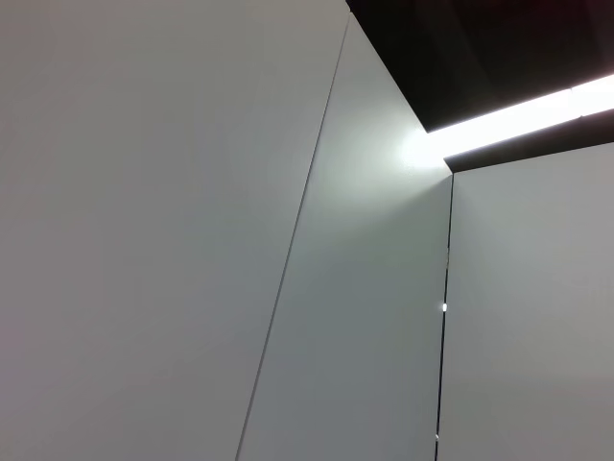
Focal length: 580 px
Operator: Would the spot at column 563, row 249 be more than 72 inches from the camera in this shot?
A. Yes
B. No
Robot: B
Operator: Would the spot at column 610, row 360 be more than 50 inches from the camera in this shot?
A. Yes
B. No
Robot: B
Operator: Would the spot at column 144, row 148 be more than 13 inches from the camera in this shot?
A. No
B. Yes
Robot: B
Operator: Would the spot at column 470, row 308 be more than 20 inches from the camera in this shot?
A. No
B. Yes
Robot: B
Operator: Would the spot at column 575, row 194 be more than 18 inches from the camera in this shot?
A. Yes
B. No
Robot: A
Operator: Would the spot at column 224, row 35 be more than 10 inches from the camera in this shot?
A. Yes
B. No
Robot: A
